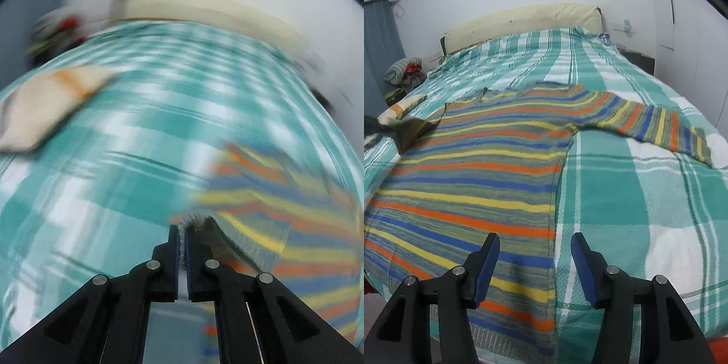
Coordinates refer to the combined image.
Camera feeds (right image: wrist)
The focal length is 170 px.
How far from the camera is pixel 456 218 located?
0.559 ft

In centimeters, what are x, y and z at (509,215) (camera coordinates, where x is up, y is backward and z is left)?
(-3.3, -16.8, 3.7)

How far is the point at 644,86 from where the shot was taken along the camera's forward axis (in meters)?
0.353

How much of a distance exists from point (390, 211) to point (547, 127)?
0.940 feet

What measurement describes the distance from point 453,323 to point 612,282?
0.229ft

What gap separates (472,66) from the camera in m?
1.010

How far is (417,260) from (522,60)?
1.058 metres

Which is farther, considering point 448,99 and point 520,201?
point 448,99

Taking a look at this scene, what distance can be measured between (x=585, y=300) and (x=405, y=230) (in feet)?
0.734

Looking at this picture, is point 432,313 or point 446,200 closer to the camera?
point 432,313

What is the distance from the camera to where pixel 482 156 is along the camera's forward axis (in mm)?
231

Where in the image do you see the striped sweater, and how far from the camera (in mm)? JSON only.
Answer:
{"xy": [481, 168], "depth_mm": 216}

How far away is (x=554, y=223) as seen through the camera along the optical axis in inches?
6.22

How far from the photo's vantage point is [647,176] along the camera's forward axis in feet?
0.594

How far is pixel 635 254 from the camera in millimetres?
130

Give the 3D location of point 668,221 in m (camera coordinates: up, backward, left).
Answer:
(-0.039, -0.143, -0.129)

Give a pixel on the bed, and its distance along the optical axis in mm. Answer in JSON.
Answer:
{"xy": [658, 179], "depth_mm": 176}

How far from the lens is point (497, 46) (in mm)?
1070

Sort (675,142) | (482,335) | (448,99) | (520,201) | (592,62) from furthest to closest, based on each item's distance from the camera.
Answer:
(592,62) > (448,99) > (675,142) > (520,201) > (482,335)
